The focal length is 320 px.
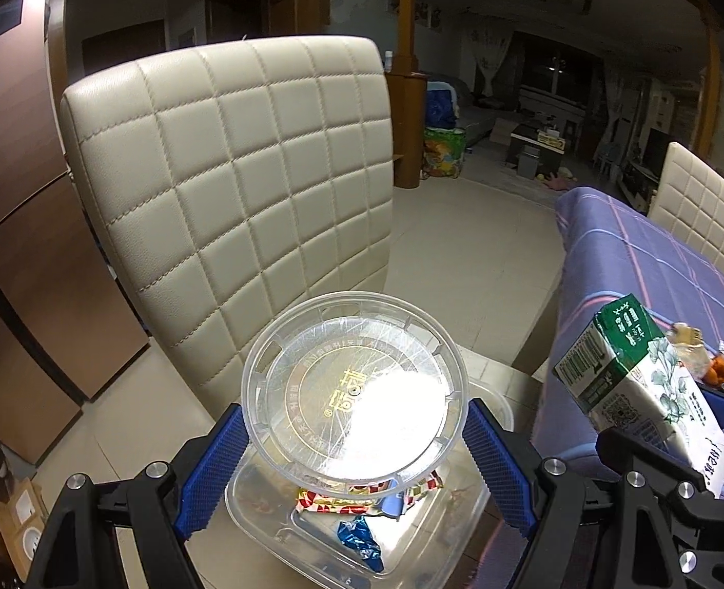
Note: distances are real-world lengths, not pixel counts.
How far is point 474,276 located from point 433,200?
0.86 meters

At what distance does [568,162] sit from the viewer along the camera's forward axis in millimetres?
3647

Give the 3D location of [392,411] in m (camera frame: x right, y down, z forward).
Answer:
(0.012, 0.044, 0.114)

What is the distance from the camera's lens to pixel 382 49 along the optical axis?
5.854 ft

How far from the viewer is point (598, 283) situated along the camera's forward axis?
0.26m

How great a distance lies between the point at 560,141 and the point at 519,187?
2.771 ft

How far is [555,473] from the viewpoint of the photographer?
6.2 cm

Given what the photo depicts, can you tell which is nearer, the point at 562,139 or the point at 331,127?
the point at 331,127

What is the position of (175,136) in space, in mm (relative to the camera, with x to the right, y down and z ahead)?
(-144, -127, 193)

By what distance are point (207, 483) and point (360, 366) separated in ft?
0.24

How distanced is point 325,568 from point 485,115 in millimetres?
4883

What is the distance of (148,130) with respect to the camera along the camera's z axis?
6.70 inches

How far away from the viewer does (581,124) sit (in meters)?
4.15

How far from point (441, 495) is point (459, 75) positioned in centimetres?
622.8

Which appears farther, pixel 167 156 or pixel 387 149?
pixel 387 149

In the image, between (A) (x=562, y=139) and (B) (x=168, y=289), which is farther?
(A) (x=562, y=139)

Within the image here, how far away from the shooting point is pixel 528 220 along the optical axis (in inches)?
79.16

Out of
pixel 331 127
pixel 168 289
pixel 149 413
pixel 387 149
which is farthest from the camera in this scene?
pixel 149 413

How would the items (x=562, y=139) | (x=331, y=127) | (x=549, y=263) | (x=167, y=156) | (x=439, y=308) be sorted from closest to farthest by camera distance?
(x=167, y=156), (x=331, y=127), (x=439, y=308), (x=549, y=263), (x=562, y=139)

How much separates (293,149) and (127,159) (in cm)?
17.8

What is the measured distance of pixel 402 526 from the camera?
12.35 inches

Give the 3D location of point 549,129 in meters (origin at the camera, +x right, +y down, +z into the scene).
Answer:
(2.047, -1.847, 2.659)

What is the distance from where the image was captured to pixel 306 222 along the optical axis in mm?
358
